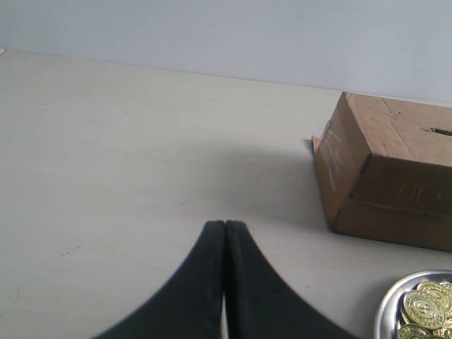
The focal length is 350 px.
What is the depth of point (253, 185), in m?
0.417
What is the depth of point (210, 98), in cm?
59.2
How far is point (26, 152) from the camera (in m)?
0.416
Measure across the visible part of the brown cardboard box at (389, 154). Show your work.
True span ≈ 16.1 cm
Endpoints: (377, 238), (398, 100)
Apparent span = √((398 − 377)² + (238 − 100)²) = 140 px
